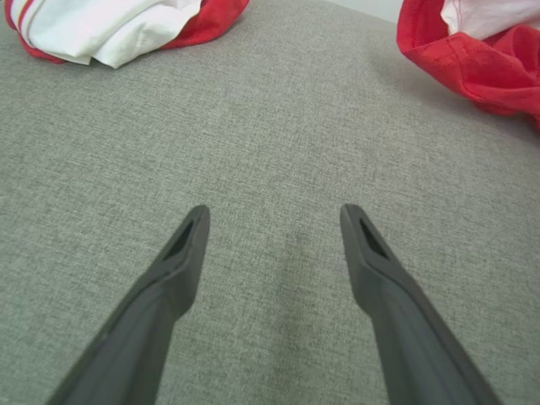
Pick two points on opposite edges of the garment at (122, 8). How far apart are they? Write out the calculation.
Physical size ≈ 14.3 cm
Edge pixels: (5, 8), (243, 8)
Apparent size = 243 − 5 = 238 px
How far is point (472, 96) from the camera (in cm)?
20.6
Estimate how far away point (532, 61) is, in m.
0.219
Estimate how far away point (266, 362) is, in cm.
11.8
